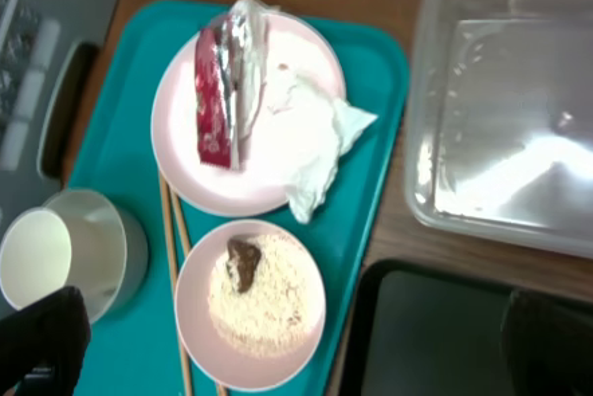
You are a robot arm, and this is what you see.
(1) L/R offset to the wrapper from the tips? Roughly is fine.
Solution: Left by 6 centimetres
